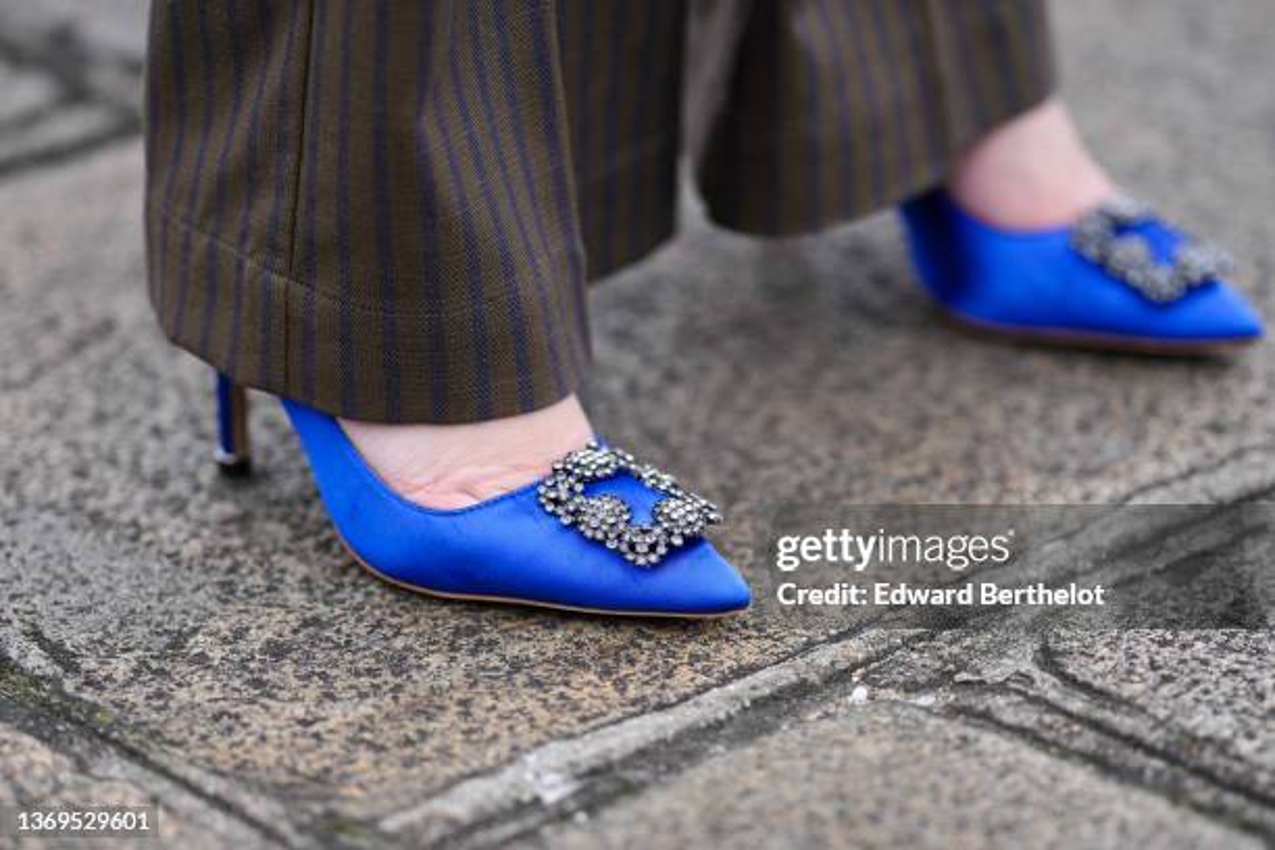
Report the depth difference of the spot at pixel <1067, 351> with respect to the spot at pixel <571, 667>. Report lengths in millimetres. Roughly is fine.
Approx. 251 millimetres
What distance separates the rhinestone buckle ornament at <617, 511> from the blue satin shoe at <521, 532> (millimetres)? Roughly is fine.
Approx. 36 millimetres
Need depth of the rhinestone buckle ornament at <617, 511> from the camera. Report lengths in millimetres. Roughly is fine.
Approx. 983 millimetres
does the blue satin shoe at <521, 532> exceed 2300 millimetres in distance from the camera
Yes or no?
No
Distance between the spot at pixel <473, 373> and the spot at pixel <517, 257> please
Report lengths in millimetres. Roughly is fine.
Approx. 46 millimetres
